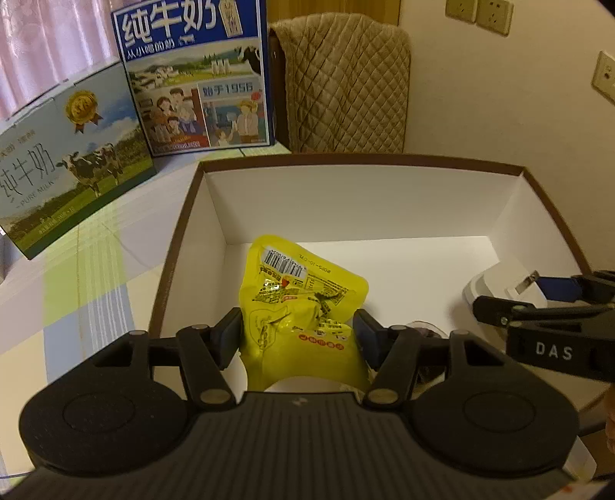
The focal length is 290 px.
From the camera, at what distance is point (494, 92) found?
0.482m

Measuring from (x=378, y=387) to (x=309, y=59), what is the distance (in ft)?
1.902

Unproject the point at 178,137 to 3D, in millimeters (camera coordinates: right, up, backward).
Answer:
(-202, 178, -425)

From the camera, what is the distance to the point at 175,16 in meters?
0.268

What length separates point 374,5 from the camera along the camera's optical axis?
502 mm

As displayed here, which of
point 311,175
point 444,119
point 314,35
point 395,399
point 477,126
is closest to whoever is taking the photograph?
point 395,399

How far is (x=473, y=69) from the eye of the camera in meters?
0.494

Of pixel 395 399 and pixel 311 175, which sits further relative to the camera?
pixel 311 175

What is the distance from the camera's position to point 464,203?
11.06 inches

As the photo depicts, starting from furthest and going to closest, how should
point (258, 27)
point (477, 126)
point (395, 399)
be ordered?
point (477, 126) > point (258, 27) > point (395, 399)

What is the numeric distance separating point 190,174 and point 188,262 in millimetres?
259

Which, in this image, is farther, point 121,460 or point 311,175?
point 311,175

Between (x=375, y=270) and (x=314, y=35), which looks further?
(x=314, y=35)

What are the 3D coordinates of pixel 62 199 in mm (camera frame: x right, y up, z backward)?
(-349, 67, -311)

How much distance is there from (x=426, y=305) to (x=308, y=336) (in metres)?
0.197

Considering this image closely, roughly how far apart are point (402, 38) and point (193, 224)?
704 millimetres

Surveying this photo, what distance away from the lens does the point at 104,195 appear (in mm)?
366

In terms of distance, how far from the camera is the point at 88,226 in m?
0.350

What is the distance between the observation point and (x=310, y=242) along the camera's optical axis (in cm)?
32.6

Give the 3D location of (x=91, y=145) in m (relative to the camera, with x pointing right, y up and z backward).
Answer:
(-0.291, 0.138, -0.303)

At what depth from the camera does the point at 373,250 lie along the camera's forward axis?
319 millimetres

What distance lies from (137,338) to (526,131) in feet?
2.422

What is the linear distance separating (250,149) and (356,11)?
443 millimetres
